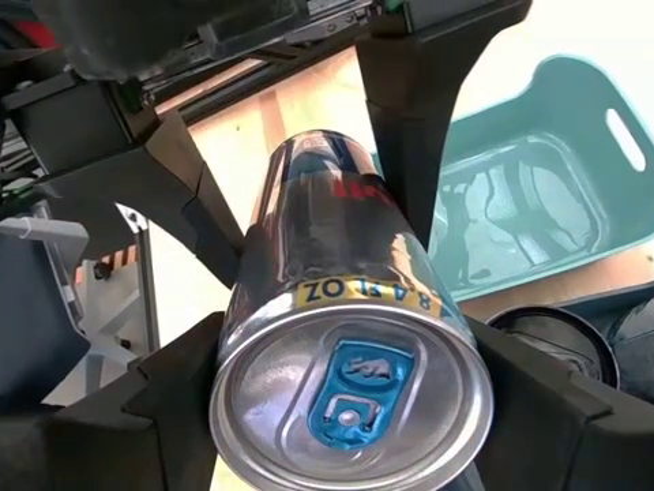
The camera is separated from the light teal tray at (540, 179) by 36.6 cm.
The estimated distance from the light teal tray at (540, 179) to the shiny silver-blue soda can at (349, 328) is 33.9 cm.
In the comparison between the point at (305, 128) and the shiny silver-blue soda can at (349, 328), the closer to the camera is the shiny silver-blue soda can at (349, 328).
From the viewpoint of this photo, the point at (87, 344) is 94.8 cm away.
Relative to the camera, the point at (529, 419) sits at a depth of 7.1 cm.
Comparing how far the point at (461, 190) and the point at (304, 79) are from the camera, the nearer is the point at (461, 190).
Looking through the camera, the point at (374, 452) is about 8.8 cm away.
